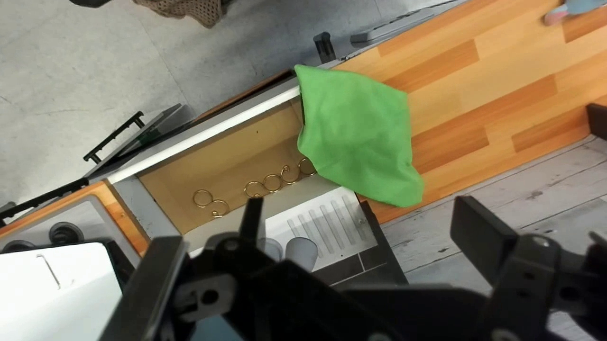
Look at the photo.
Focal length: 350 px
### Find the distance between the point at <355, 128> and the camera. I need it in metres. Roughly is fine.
0.49

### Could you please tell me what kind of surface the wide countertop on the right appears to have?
A wood-look, plank-patterned surface

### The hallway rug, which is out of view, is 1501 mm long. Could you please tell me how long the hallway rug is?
1501 mm

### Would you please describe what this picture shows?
A dark gripper is seen from above near an open drawer holding gold-coloured rings, with a green cloth draped between the drawer and a wood-look countertop.

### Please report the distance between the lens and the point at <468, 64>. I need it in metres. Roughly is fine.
0.47

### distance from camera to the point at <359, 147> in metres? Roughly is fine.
0.50

